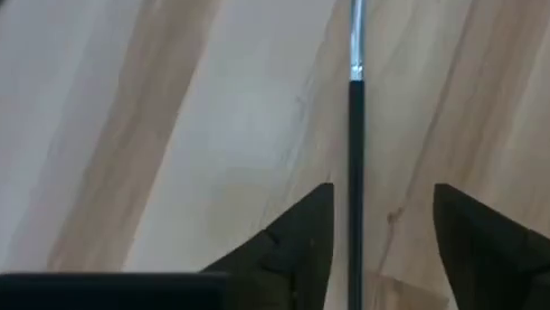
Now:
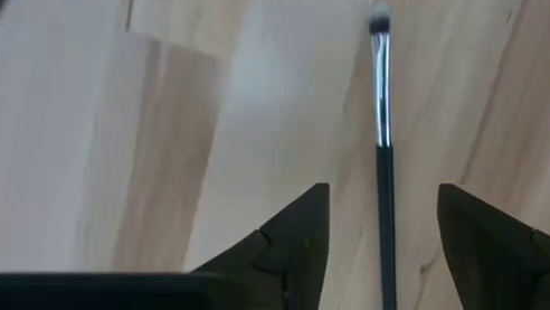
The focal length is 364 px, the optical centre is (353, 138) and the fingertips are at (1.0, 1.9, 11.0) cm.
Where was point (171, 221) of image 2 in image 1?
[142, 151]
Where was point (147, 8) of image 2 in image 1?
out of view
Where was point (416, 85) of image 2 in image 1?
[388, 32]
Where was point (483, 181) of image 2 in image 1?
[449, 137]
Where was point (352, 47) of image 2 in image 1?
out of view
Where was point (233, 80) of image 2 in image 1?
[221, 14]
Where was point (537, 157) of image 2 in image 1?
[500, 116]
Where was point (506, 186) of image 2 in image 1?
[472, 143]
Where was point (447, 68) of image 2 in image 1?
[417, 20]
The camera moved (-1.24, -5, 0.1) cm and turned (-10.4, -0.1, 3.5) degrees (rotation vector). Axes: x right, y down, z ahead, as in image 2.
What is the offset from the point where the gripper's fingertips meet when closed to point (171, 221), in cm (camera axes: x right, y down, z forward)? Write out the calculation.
In image 1: (142, 151)
Lens distortion: small
With the camera's turn undone = (142, 151) rotated by (10.4, 0.1, -3.5) degrees = (141, 98)
Parallax in y = 98 − 221 = -123 px
Pixels from centre = 98 − 138 = -40 px
Depth = (focal length × move down − pixels from centre × move ahead) ÷ parallax = (364 × (-5) − (-40) × 0.1) ÷ (-123) = (-1820 − (-4)) ÷ (-123) = -1816 ÷ (-123) = 14.8 cm
Right of the camera = (x − centre x) × depth ÷ focal length = (171 − 353) × 14.8 ÷ 364 = -7.4 cm
Down from the camera = (y − centre y) × depth ÷ focal length = (221 − 138) × 14.8 ÷ 364 = 3.4 cm
From the fingertips = (right, down, depth) − fingertips = (-7.4, 3.4, 14.8) − (1.0, 1.9, 11.0) = (-8.4, 1.5, 3.8) cm
Between the fingers? no
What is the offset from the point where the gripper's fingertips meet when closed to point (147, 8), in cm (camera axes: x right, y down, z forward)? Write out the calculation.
In image 1: out of view, so can't triangulate
Depth by eye ≈ 12.7 cm
Right of the camera = (x − centre x) × depth ÷ focal length = (147 − 353) × 12.7 ÷ 364 = -7.2 cm
Down from the camera = (y − centre y) × depth ÷ focal length = (8 − 138) × 12.7 ÷ 364 = -4.5 cm
From the fingertips = (right, down, depth) − fingertips = (-7.2, -4.5, 12.7) − (1.0, 1.9, 11.0) = (-8.2, -6.4, 1.7) cm
Between the fingers? no
